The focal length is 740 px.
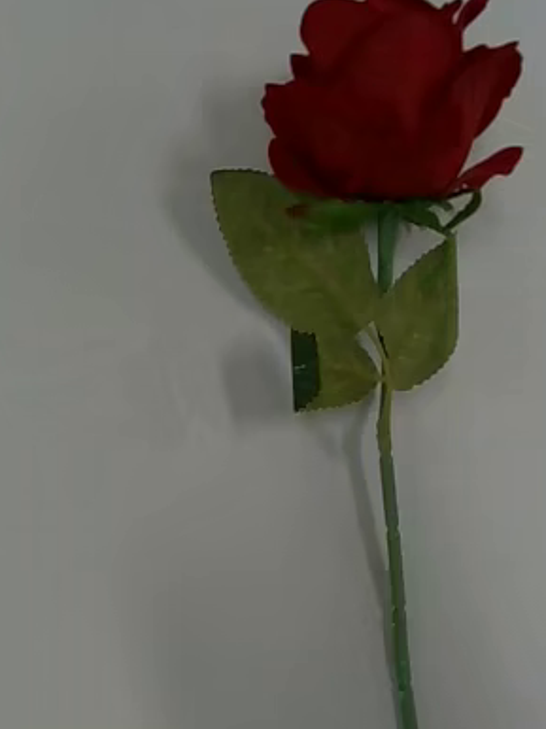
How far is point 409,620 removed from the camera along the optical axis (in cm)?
29.7

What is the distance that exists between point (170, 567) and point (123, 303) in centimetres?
9.8

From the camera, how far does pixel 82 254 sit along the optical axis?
0.263 metres

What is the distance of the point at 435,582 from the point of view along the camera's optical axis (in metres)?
0.301

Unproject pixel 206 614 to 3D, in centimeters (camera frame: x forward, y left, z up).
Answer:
(27.0, 2.5, -9.4)

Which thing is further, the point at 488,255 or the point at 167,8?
the point at 488,255

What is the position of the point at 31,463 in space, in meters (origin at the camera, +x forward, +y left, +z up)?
(0.253, 0.085, -0.035)

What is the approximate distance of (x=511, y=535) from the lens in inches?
12.36

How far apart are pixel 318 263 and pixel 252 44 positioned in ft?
0.289

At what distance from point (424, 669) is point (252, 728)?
7.6cm

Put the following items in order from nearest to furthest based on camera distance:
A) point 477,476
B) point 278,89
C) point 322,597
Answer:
point 278,89 → point 322,597 → point 477,476

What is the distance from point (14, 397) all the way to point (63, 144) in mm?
90

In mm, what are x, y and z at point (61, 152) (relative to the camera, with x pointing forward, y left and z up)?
(263, 74, 74)

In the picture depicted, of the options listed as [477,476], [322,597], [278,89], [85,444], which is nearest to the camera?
[278,89]

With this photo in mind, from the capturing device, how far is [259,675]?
10.83 inches

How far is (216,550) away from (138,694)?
0.198 ft

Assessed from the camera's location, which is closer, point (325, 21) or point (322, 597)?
point (325, 21)

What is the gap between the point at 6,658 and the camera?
0.246 meters

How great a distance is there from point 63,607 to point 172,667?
0.156 feet

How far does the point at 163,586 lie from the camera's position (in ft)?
0.870

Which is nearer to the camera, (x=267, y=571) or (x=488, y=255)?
(x=267, y=571)

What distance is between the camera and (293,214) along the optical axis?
0.262 m

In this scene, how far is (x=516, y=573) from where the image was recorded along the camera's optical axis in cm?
31.4
